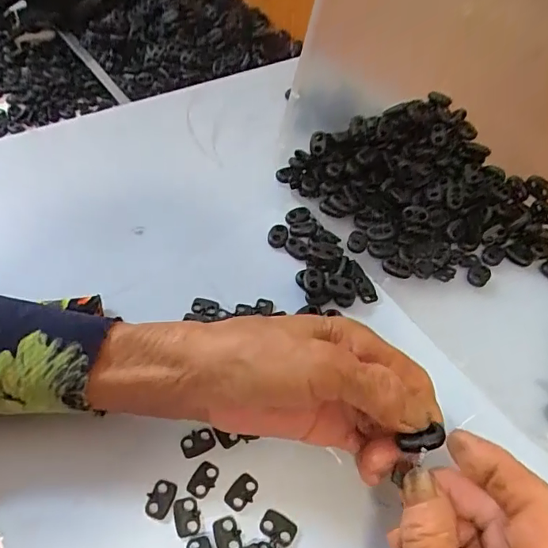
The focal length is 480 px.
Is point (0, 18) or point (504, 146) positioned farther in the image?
point (0, 18)

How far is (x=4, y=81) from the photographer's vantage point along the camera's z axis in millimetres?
614

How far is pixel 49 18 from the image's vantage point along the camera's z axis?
67.4 cm

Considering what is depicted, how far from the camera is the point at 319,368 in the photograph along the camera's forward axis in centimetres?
21.3

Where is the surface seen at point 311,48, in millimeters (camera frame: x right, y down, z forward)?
(29, -171, 367)

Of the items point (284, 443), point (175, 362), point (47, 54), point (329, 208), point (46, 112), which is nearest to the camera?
point (175, 362)

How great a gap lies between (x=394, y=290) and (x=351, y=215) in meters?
0.07

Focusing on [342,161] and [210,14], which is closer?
[342,161]

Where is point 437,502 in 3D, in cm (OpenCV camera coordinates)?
(6.6, 9.2, 19.5)

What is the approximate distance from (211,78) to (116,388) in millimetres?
402

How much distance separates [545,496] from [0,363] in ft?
0.80

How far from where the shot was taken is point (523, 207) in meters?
0.39

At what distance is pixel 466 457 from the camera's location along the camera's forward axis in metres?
0.20

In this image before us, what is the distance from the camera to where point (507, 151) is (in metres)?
0.41

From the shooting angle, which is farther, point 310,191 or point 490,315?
point 310,191

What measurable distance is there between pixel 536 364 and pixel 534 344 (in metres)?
0.02

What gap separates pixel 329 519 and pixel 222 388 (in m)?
0.10

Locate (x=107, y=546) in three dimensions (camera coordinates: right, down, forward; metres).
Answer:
(-0.083, 0.135, 0.240)

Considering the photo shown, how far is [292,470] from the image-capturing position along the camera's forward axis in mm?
269

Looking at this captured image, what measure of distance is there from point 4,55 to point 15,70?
1.83 inches

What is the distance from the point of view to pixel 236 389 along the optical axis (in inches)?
8.76

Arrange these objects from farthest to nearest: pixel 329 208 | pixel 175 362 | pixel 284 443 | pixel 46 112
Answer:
pixel 46 112, pixel 329 208, pixel 284 443, pixel 175 362

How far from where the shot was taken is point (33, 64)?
645 mm
